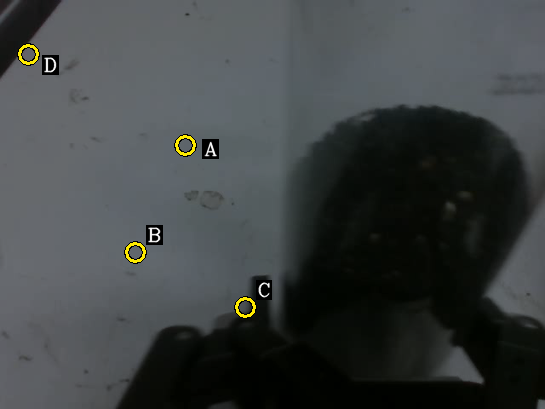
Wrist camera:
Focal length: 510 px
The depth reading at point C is 0.221m.
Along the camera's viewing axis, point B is 0.242m out.
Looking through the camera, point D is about 0.358m away.
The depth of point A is 0.293m.
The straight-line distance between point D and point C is 0.256m.
